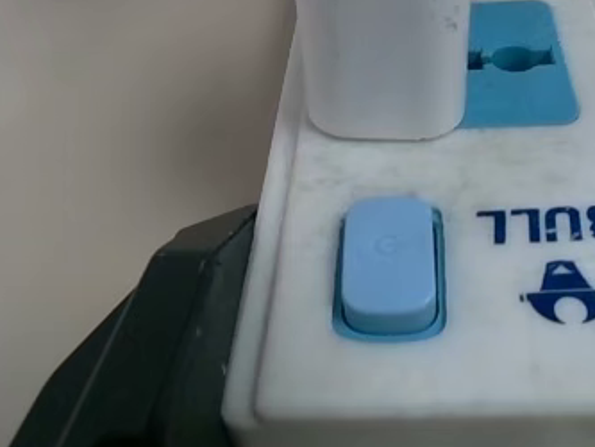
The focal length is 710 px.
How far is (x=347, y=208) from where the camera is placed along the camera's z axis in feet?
0.30

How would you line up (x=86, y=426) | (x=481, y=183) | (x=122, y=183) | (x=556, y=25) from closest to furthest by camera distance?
(x=86, y=426) → (x=481, y=183) → (x=556, y=25) → (x=122, y=183)

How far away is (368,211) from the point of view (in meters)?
0.09

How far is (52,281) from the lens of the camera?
0.421 feet

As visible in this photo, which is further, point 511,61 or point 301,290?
point 511,61

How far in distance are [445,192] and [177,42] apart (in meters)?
0.10

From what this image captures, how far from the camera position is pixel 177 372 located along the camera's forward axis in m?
0.07

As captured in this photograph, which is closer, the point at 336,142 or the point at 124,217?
the point at 336,142

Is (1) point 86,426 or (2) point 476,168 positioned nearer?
(1) point 86,426

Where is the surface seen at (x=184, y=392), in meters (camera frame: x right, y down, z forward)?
(-0.010, 0.016, 0.069)

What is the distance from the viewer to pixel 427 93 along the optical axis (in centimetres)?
9.4

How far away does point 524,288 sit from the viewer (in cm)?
8.1

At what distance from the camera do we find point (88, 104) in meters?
0.16

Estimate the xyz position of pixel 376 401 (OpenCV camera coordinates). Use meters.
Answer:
(0.008, 0.019, 0.075)

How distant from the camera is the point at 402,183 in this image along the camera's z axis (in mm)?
95

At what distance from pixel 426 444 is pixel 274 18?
0.13m

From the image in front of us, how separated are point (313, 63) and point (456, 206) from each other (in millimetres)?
27

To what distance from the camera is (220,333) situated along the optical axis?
3.16 inches

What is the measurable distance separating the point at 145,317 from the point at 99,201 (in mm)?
70

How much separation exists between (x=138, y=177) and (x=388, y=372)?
8.1cm

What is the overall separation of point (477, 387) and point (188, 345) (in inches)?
1.19

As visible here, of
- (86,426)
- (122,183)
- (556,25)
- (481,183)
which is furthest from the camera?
(122,183)

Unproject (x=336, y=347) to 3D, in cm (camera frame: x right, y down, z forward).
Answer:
(0.5, 1.4, 7.9)
